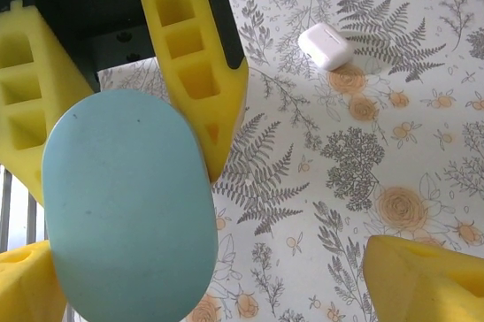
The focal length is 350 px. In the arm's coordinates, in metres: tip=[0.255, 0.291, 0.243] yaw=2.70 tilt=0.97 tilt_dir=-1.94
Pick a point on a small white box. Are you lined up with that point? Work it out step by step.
Small white box: at (321, 42)
Spot straight below the gripper: (219, 255)
Error right in the image: about 0.100 m
Error up in the image: about 0.254 m
Image right, in the arm's axes = (cos(yaw), sin(yaw)) = (cos(2.70), sin(2.70)) = (-0.904, 0.427)
Image up, in the arm's axes = (-sin(yaw), cos(yaw)) = (-0.427, -0.904)
Move = error right * image right + error up * image up = 0.100 * (-0.904, 0.427) + 0.254 * (-0.427, -0.904) = (-0.199, -0.187) m
Target = tip + move = (0.255, 0.291) + (-0.199, -0.187) = (0.056, 0.104) m
Length of the move = sqrt((-0.199)^2 + (-0.187)^2) = 0.273 m
Lined up (within 0.02 m)? 0.273 >= 0.02, so no
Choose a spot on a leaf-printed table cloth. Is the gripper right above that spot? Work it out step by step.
Leaf-printed table cloth: at (376, 146)
Spot straight below the gripper: (219, 255)
Error right in the image: about 0.137 m
Error up in the image: about 0.133 m
Image right, in the arm's axes = (cos(yaw), sin(yaw)) = (cos(2.70), sin(2.70)) = (-0.904, 0.427)
Image up, in the arm's axes = (-sin(yaw), cos(yaw)) = (-0.427, -0.904)
Move = error right * image right + error up * image up = 0.137 * (-0.904, 0.427) + 0.133 * (-0.427, -0.904) = (-0.181, -0.062) m
Target = tip + move = (0.255, 0.291) + (-0.181, -0.062) = (0.074, 0.229) m
Length of the move = sqrt((-0.181)^2 + (-0.062)^2) = 0.191 m
Lined up (within 0.02 m)? 0.191 >= 0.02, so no
